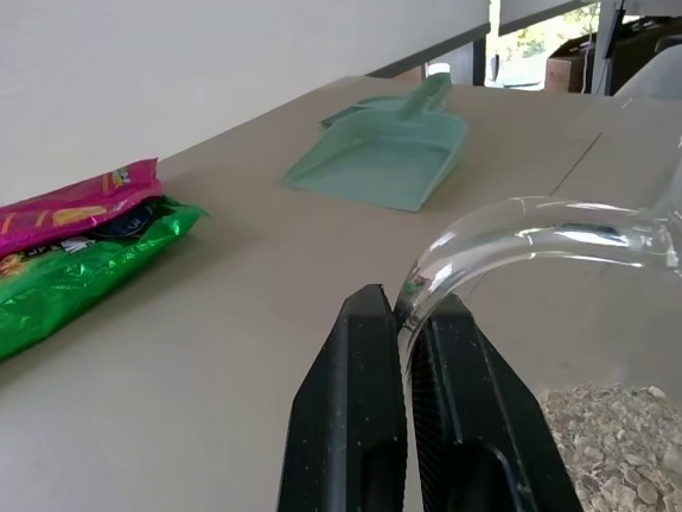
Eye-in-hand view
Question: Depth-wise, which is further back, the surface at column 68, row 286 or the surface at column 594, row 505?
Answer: the surface at column 68, row 286

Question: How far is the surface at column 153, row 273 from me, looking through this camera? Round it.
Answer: 14 inches

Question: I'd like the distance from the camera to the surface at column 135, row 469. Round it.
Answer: 8 inches

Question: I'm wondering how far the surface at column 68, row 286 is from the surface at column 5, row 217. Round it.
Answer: 4 inches

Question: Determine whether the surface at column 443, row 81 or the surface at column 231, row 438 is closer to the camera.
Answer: the surface at column 231, row 438

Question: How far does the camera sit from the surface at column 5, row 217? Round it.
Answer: 14 inches

